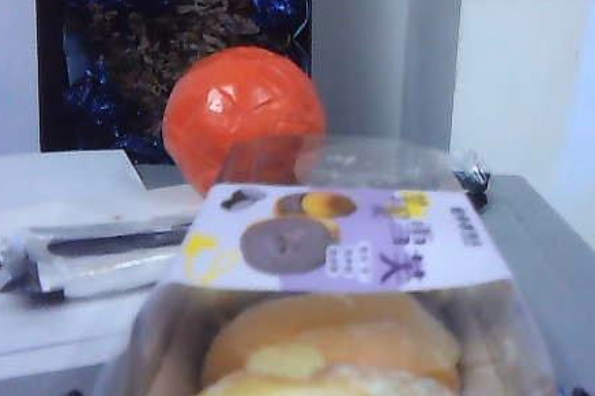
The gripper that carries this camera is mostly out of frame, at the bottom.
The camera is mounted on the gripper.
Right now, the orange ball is 200mm from the gripper tips.
